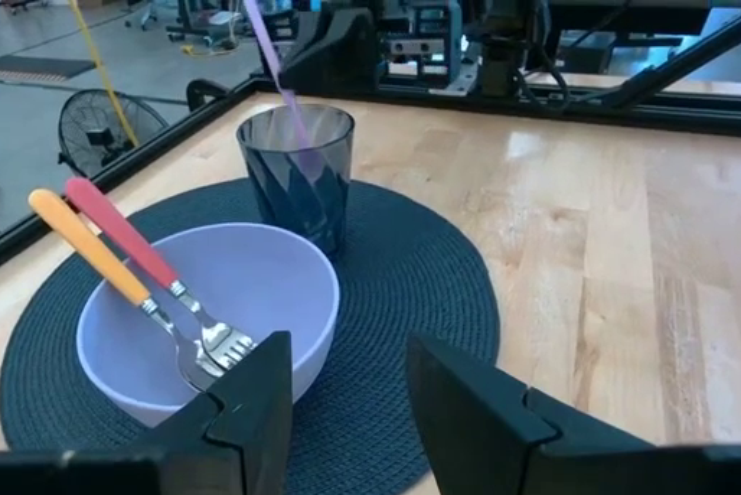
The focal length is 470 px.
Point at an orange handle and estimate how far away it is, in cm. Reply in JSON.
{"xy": [46, 202], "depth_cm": 27.4}
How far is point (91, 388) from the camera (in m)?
0.307
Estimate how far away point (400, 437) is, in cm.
26.3
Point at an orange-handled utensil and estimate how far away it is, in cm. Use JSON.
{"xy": [201, 373], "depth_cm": 27.1}
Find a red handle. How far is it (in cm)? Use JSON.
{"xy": [82, 192], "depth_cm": 29.3}
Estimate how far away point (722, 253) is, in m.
0.360
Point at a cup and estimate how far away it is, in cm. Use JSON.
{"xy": [296, 156], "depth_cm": 32.3}
